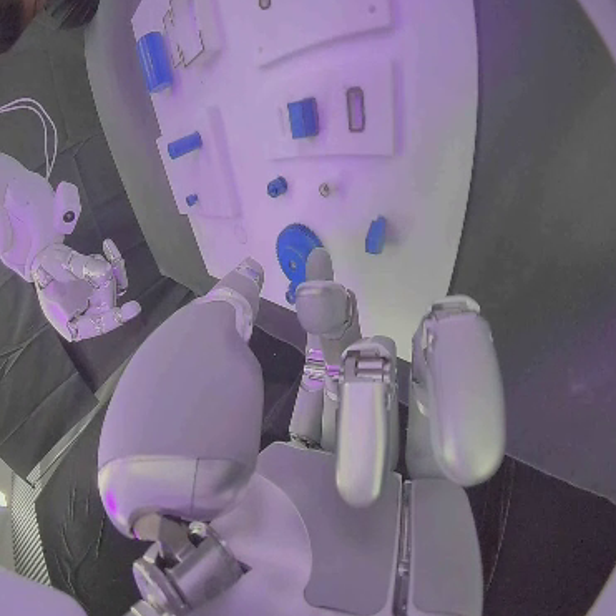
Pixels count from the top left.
depth reading for pixel (479, 234) (centimetres): 13.2
range to pixel (130, 161) (centimetres): 37.8
depth at pixel (93, 229) (centimetres): 71.5
pixel (160, 128) distance to camera (centimetres): 26.4
